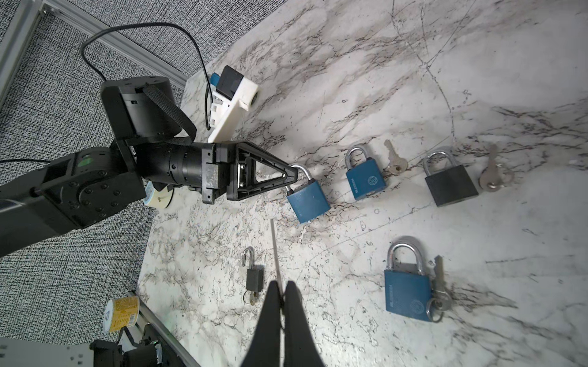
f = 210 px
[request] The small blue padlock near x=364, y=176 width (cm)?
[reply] About 3.6 cm
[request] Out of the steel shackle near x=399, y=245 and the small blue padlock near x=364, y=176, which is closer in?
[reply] The steel shackle
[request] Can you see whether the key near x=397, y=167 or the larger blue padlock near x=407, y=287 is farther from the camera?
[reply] The key
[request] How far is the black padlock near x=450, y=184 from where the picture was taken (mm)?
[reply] About 188 mm
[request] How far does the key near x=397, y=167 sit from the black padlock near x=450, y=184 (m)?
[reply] About 0.052 m
